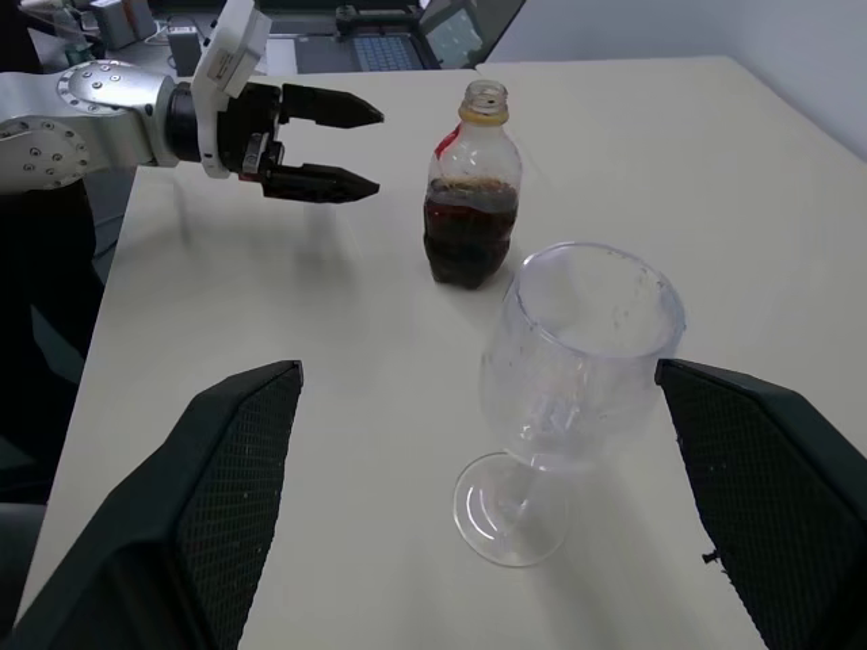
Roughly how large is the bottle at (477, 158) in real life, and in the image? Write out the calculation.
Actual size ≈ 14.8 cm
Edge pixels: (459, 285), (489, 80)
Size in the image = sqrt((489 - 459)^2 + (285 - 80)^2) = 207 px
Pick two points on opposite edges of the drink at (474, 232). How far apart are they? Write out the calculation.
Actual size ≈ 6.1 cm
Edge pixels: (426, 232), (510, 232)
Size in the image = 510 - 426 = 84 px
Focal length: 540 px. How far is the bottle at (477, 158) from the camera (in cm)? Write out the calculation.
Distance from the camera = focal length * actual size / size in the image = 540 * 14.8 / 207 = 38.6 cm
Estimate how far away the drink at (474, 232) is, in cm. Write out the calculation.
Distance from the camera = focal length * actual size / size in the image = 540 * 6.1 / 84 = 39.2 cm
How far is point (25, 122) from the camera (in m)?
0.330
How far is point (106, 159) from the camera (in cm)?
36.2
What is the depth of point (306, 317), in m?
0.401
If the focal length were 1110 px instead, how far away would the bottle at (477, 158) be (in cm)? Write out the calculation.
Distance from the camera = focal length * actual size / size in the image = 1110 * 14.8 / 207 = 79.4 cm
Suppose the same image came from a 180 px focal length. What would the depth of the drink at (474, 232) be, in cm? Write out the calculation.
Distance from the camera = focal length * actual size / size in the image = 180 * 6.1 / 84 = 13.1 cm
